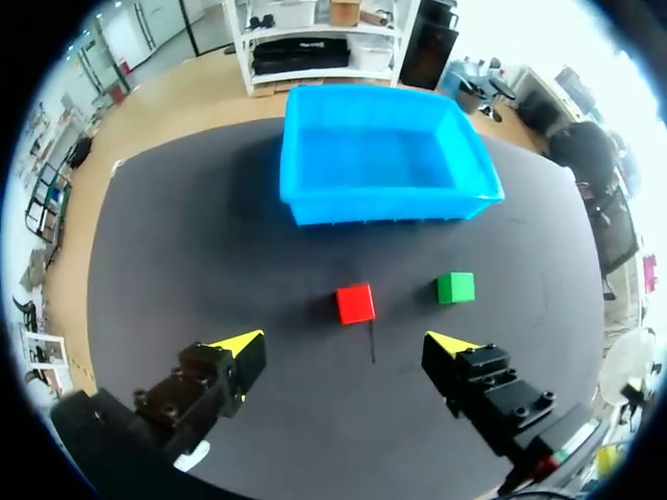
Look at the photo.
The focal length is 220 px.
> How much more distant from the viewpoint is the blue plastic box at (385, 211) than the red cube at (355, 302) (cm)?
It's 3.1 centimetres deeper.
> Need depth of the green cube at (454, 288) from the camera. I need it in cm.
Approximately 19.8 centimetres.
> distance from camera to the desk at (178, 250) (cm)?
Depth: 21.0 centimetres.
